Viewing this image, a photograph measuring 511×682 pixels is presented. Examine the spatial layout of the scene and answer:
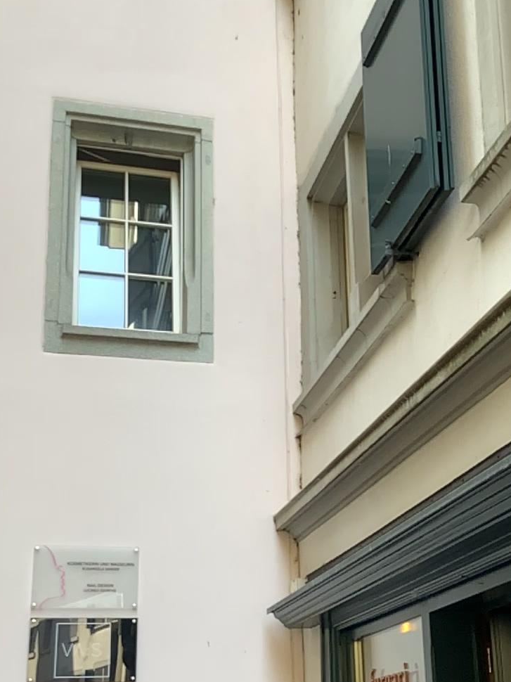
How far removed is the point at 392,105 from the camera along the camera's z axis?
14.2 ft

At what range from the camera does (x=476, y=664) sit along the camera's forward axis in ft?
13.3

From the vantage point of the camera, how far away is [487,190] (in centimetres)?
362

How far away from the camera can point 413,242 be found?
13.6 ft

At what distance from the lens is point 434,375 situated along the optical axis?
366cm

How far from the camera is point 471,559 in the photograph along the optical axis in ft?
11.4
